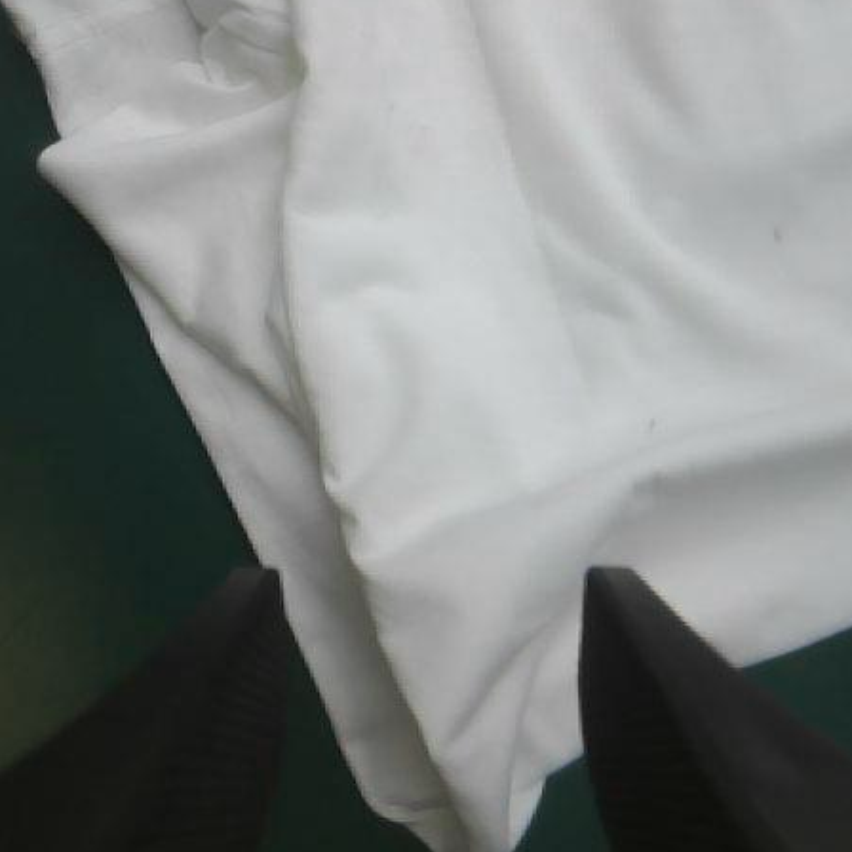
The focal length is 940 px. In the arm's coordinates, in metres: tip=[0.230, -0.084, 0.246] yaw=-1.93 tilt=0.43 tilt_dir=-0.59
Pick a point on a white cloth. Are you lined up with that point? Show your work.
White cloth: at (535, 280)
Where the gripper would land: (389, 532)
Offset right in the picture ≈ 0.049 m
Offset up in the picture ≈ 0.073 m
Picture right, in the arm's axes = (cos(yaw), sin(yaw)) = (cos(-1.93), sin(-1.93)) = (-0.352, -0.936)
Picture up, in the arm's axes = (-sin(yaw), cos(yaw)) = (0.936, -0.352)
Move = offset right * picture right + offset up * picture up = 0.049 * (-0.352, -0.936) + 0.073 * (0.936, -0.352) = (0.051, -0.072) m
Target = tip + move = (0.230, -0.084) + (0.051, -0.072) = (0.281, -0.156) m
Length of the move = sqrt(0.051^2 + (-0.072)^2) = 0.088 m
Lined up (within 0.02 m)? 0.088 >= 0.02, so no
